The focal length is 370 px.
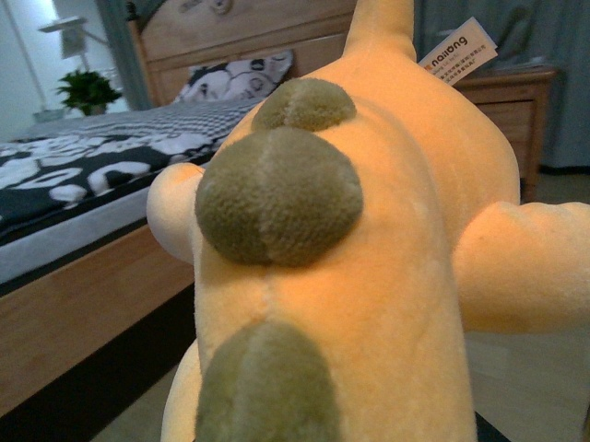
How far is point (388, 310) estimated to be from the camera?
0.215ft

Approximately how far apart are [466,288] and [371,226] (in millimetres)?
53

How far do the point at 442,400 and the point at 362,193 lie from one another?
41mm

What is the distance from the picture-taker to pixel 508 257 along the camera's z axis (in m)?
0.100

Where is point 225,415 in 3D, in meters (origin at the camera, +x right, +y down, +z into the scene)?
(-0.011, 0.029, 0.055)

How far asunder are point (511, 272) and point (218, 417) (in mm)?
85

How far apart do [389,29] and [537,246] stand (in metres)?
0.112

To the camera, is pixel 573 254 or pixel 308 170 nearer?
pixel 308 170

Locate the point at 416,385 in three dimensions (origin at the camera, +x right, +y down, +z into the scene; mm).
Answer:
(21, 28, 64)

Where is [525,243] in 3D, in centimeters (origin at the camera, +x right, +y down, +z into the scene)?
(6.4, 0.5, 10.0)

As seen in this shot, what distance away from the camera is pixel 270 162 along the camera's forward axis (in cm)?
6.2

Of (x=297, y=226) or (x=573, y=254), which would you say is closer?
(x=297, y=226)

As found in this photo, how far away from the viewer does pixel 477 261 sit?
0.103 meters

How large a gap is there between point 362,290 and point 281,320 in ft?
0.050

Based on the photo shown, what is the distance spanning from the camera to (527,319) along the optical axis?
10.1 centimetres

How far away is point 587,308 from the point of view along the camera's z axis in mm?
95

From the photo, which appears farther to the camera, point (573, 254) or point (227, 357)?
point (573, 254)

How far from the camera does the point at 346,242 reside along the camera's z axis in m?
0.066

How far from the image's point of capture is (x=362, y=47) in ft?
0.517

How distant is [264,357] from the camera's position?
2.27 inches

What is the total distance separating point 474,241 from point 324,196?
0.209ft
